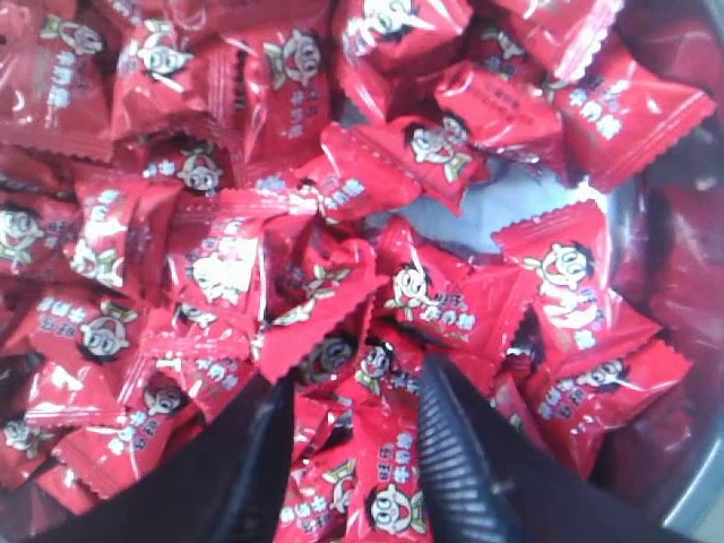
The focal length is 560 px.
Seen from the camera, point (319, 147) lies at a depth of 6.1 inches.
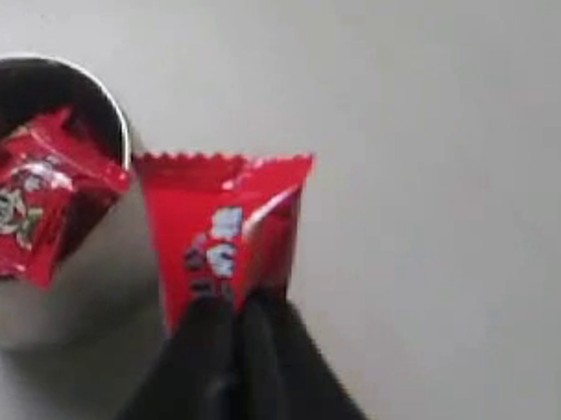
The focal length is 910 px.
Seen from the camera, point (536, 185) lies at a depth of 12.4 inches.
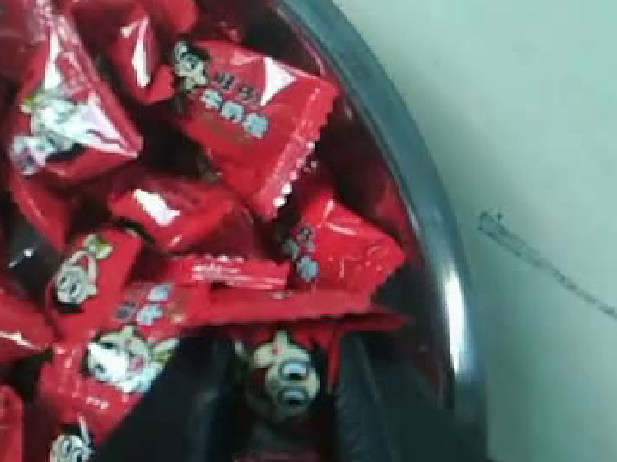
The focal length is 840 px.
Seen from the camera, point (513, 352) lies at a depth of 7.7 inches.
